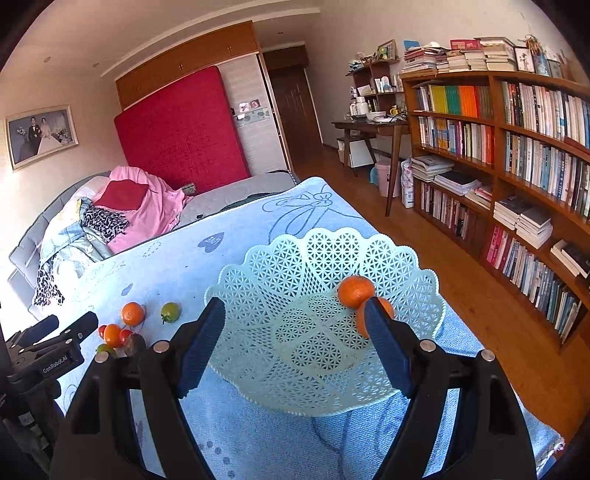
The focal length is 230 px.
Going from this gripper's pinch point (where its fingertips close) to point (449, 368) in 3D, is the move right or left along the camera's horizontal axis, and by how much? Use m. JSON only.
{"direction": "right", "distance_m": 0.055}

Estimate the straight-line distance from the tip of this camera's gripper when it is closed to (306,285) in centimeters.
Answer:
14.6

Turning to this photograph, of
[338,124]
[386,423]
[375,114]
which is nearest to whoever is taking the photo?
[386,423]

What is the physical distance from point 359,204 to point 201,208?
4.722ft

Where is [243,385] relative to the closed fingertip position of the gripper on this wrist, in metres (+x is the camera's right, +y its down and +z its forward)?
(-0.035, 0.064, 0.005)

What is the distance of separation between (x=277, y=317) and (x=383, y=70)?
2.335 meters

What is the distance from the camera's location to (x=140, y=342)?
8.99 inches

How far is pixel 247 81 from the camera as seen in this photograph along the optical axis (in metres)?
2.659

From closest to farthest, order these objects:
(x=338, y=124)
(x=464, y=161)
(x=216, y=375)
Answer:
(x=216, y=375) < (x=464, y=161) < (x=338, y=124)

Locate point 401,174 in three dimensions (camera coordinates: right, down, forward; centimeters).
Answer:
(95.0, -59.2, 176.1)

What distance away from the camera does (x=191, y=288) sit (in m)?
0.338

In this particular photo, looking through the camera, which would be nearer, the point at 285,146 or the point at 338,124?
the point at 338,124

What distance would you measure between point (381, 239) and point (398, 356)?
0.188m

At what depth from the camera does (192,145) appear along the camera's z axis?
2677 millimetres

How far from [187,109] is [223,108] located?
0.514m

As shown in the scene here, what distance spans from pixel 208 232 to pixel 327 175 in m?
2.758

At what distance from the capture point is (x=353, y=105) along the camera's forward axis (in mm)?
1944

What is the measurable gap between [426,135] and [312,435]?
5.821ft

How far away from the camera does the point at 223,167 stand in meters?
2.875

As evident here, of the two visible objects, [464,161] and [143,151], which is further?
[143,151]

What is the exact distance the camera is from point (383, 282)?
0.232m

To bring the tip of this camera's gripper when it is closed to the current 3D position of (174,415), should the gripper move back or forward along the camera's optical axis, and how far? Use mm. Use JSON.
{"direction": "back", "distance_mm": 86}

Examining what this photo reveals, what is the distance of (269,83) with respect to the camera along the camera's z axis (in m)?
2.770

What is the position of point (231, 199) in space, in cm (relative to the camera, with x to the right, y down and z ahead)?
(-49.3, -34.8, 178.5)

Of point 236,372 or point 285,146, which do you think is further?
point 285,146

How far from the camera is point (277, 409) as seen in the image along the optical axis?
0.364ft

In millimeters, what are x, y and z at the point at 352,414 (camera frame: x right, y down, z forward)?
(48, 135, 136)
